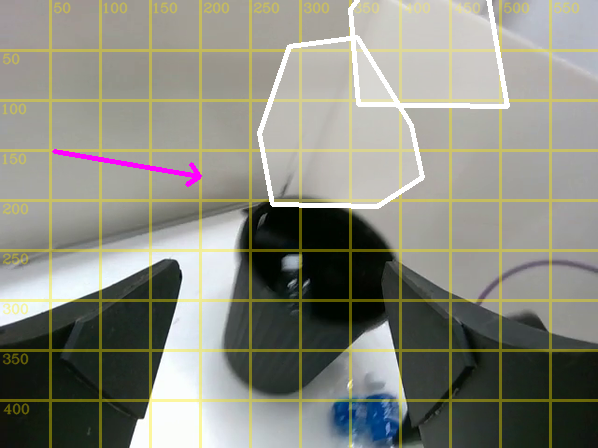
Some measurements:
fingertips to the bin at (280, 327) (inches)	12.9
